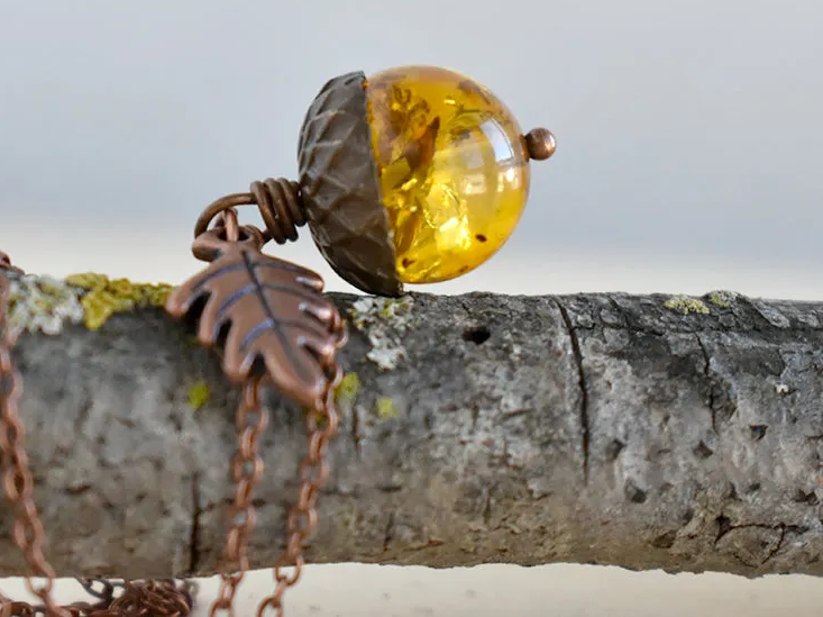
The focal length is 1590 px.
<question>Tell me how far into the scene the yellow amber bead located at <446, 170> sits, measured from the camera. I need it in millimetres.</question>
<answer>102 millimeters.</answer>
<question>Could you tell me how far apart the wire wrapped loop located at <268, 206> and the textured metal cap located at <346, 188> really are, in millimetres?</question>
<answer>6 millimeters.</answer>
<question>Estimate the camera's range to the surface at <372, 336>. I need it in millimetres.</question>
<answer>99 millimeters.</answer>
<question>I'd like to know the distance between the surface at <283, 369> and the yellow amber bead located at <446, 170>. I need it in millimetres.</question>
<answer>20 millimeters.</answer>
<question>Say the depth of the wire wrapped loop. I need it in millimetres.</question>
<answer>105 millimeters.</answer>
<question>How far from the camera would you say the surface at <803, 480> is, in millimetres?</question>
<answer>100 millimeters.</answer>
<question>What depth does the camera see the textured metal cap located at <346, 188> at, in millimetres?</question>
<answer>101 millimeters.</answer>
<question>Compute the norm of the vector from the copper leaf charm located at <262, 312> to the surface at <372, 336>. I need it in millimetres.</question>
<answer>9 millimeters.</answer>
